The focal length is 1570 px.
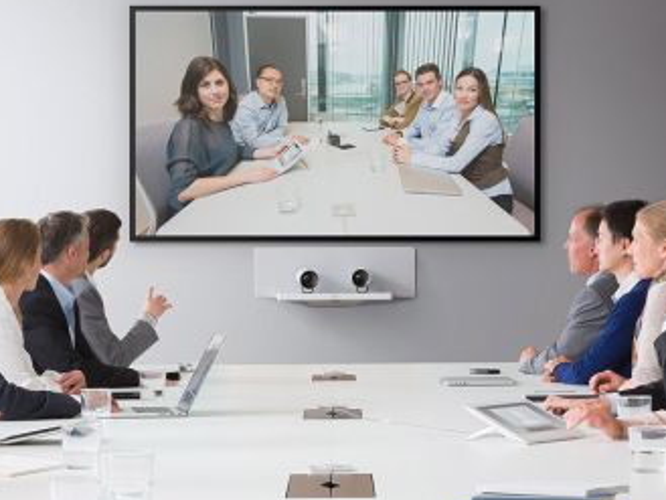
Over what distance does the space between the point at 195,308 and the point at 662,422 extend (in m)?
4.63

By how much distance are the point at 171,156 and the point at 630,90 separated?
247 centimetres

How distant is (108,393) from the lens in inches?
165

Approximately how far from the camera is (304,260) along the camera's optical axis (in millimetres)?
8297

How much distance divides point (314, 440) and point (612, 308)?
8.07ft

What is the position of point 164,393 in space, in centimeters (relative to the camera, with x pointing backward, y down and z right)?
(-520, 48, -56)

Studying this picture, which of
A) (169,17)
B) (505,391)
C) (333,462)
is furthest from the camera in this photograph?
(169,17)

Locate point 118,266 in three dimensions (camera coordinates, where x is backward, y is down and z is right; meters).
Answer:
(-8.34, 0.09, -1.14)

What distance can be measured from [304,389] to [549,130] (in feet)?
11.6

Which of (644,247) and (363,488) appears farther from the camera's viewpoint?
(644,247)

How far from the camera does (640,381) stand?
5.22 metres

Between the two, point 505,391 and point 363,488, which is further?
point 505,391

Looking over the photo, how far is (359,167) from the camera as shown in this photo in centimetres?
830

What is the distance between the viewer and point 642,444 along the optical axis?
3268 mm

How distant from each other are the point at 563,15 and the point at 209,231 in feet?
7.22

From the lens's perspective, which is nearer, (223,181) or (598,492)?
(598,492)

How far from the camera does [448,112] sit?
8320 mm

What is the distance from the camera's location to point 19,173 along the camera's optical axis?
27.3ft

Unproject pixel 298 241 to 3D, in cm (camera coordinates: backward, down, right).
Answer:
(-831, -4, -18)

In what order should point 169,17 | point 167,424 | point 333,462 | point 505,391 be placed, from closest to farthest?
point 333,462, point 167,424, point 505,391, point 169,17

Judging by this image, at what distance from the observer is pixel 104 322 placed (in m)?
6.44

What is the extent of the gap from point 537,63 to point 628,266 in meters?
2.44

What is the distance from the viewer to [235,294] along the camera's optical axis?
8367 mm
